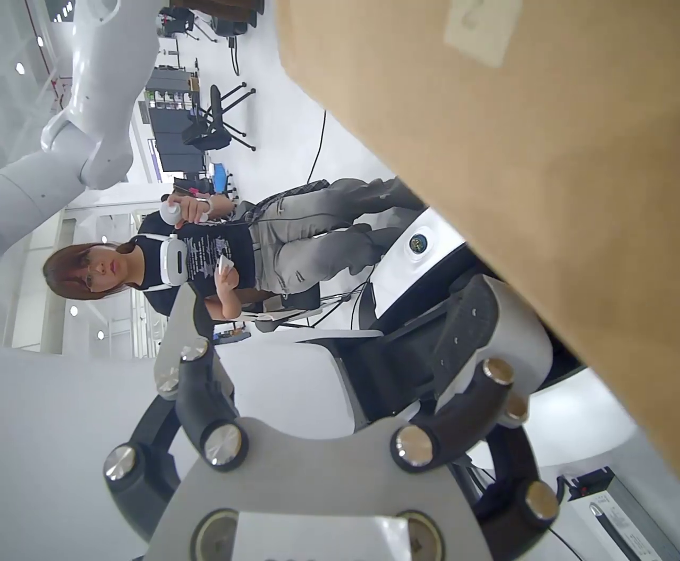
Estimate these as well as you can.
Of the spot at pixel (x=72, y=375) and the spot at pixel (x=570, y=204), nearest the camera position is the spot at pixel (x=570, y=204).
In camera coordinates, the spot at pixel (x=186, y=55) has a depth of 3747 millimeters.
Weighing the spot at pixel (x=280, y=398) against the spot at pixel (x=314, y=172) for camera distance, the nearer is the spot at pixel (x=280, y=398).
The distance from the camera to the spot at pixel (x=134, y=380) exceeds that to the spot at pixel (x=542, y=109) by 180 millimeters.
